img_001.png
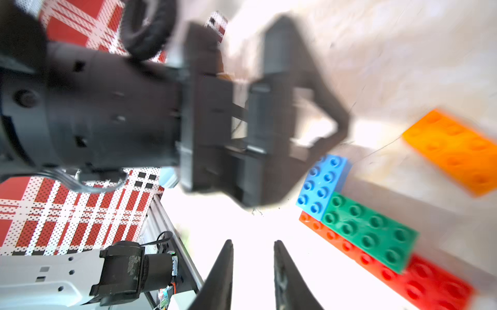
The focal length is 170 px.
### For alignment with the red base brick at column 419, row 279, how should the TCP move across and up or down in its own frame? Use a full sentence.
To point right at the red base brick at column 419, row 279, I need to shift 12.9 centimetres right and 5.3 centimetres down.

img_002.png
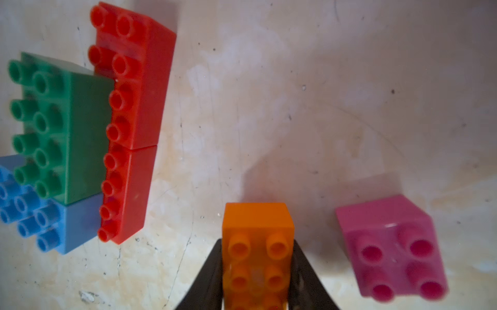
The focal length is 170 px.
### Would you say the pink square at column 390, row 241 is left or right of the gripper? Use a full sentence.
Horizontally, the pink square at column 390, row 241 is offset from the gripper to the right.

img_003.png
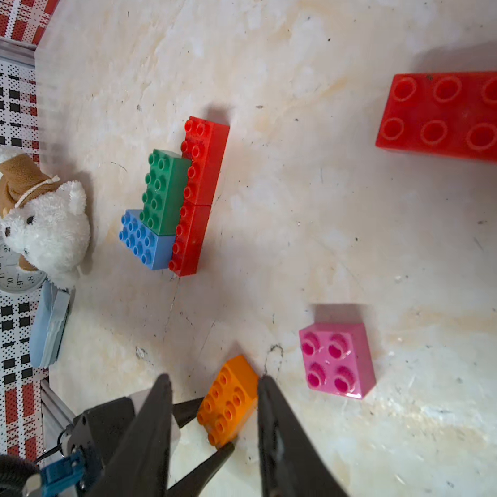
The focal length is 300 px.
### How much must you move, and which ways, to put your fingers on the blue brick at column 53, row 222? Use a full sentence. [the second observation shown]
Using the gripper's own axes, the move from the fingertips to the blue brick at column 53, row 222 is 10.8 centimetres left, 1.3 centimetres up and 0.6 centimetres forward.

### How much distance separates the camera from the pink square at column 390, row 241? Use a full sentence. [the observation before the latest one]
The depth of the pink square at column 390, row 241 is 7.2 centimetres.

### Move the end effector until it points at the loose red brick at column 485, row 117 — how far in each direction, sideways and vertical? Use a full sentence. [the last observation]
For a straight-on approach to the loose red brick at column 485, row 117, shift the end effector 11.0 centimetres right and 7.0 centimetres up.

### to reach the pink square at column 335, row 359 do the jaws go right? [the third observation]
yes

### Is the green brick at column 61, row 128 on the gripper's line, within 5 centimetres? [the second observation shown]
no

